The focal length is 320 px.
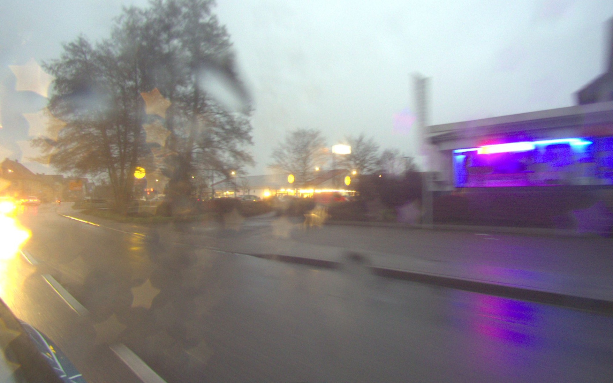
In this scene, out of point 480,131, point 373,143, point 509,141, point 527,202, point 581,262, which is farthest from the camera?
point 373,143

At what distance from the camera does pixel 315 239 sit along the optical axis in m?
11.1

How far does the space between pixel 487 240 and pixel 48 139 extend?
3215 centimetres

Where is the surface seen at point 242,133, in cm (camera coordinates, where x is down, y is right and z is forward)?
(-430, -457, 2456)

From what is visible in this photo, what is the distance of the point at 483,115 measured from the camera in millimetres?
13779

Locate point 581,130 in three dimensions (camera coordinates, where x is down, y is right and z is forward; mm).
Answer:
(-1963, 9476, 10772)

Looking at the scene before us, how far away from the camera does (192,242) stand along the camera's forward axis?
11.2 metres

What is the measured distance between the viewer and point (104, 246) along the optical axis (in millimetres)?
10198

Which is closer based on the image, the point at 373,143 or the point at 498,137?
the point at 498,137

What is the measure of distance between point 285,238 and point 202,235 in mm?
3932

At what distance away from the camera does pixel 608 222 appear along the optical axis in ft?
31.9

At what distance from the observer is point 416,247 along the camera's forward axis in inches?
367

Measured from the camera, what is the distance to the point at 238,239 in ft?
38.1

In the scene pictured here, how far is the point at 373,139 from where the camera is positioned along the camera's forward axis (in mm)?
33494

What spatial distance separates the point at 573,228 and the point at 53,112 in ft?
120

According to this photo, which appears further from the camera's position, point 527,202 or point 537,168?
point 537,168

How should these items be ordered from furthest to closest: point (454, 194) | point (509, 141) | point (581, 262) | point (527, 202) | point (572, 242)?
1. point (454, 194)
2. point (509, 141)
3. point (527, 202)
4. point (572, 242)
5. point (581, 262)

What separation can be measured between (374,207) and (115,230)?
41.8 ft

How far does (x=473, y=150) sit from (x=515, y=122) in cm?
188

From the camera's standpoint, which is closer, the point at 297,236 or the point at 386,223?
the point at 297,236

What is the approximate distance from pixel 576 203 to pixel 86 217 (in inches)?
1209

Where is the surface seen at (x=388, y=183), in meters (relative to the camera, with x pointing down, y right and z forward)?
(-0.30, 4.10, 15.06)

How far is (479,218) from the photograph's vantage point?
11683 millimetres
